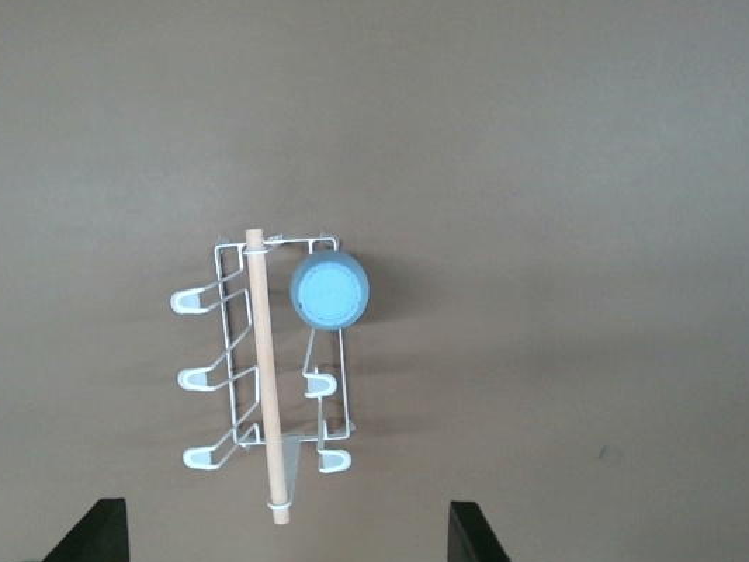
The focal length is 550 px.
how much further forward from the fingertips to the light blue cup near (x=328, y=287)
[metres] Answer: 0.284 m
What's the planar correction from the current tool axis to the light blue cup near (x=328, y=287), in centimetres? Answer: right by 1.5 cm, up by 7.0 cm
